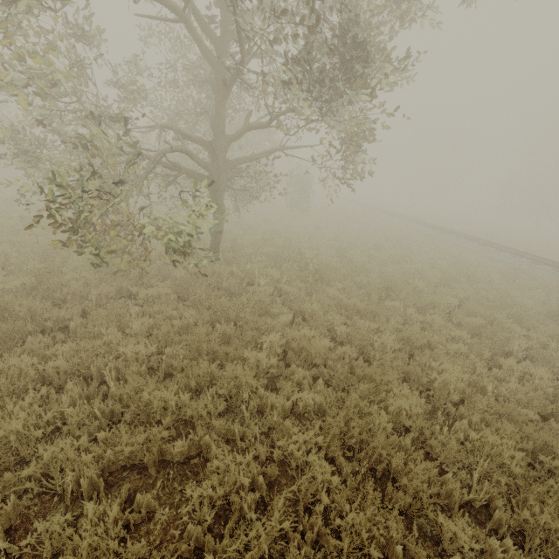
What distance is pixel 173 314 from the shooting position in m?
6.36

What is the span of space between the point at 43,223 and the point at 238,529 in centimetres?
1206

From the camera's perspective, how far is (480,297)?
10102mm

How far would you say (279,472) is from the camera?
3.71 m

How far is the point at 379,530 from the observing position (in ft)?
10.2

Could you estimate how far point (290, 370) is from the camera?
5.36 m

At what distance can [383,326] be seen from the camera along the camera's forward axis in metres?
7.19

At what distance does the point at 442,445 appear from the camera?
437cm

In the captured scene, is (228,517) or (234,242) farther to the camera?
(234,242)

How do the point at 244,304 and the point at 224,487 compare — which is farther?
the point at 244,304

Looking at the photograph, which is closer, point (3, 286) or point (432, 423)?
point (432, 423)

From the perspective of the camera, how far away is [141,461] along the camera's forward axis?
347cm

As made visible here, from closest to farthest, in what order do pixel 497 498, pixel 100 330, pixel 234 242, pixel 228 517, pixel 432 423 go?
pixel 228 517 → pixel 497 498 → pixel 432 423 → pixel 100 330 → pixel 234 242

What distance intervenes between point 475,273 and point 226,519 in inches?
523

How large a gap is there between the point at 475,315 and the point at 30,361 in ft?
36.1

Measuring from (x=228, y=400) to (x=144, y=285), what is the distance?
4425 mm

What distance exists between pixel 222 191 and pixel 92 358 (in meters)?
6.20

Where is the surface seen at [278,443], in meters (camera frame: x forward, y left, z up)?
(3.52, 0.02, -2.06)

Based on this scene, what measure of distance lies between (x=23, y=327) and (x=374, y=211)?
1306 inches

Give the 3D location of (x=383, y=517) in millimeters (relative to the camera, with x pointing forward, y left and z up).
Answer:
(3264, -1219, -2779)

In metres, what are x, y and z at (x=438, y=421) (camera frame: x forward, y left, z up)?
(4.51, -2.57, -2.29)

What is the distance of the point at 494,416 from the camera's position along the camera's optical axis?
4.80 m

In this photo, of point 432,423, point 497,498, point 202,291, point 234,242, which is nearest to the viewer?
point 497,498
